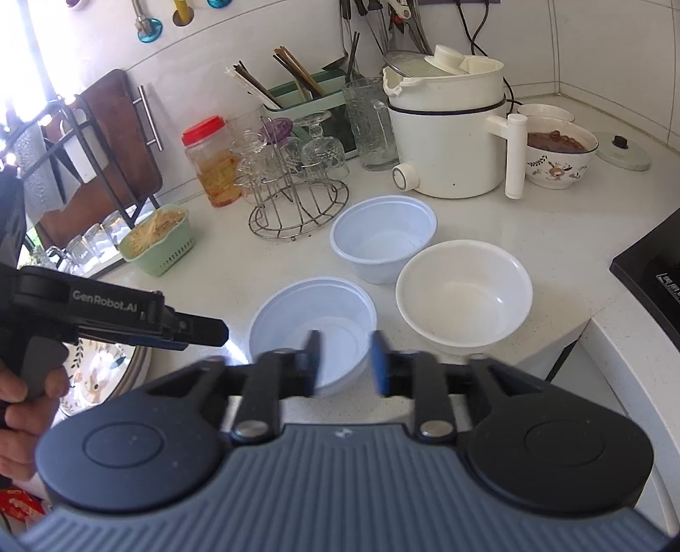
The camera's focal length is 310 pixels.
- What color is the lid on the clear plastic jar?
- Red
- Quick one: the spot at (302, 99) nearer the lens than the spot at (177, 216)? Answer yes or no.
- no
- Estimate depth: the green basket near (160, 240). Reply in plain English.
- The green basket near (160, 240) has a depth from the camera of 16.9 inches.
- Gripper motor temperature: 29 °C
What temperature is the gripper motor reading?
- The gripper motor is reading 29 °C.
- Can you measure the white electric pot near (450, 136) to the green basket near (160, 240)? Reply in plain English.
- Measured point to point, the white electric pot near (450, 136) and the green basket near (160, 240) are 17.4 inches apart.
- Tell me the distance between the camera and the white electric pot near (450, 136). Reply in plain English.
- The z-distance from the camera to the white electric pot near (450, 136) is 13.9 inches.
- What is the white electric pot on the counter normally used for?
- Cooking or heating food
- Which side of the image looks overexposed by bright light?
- The left side
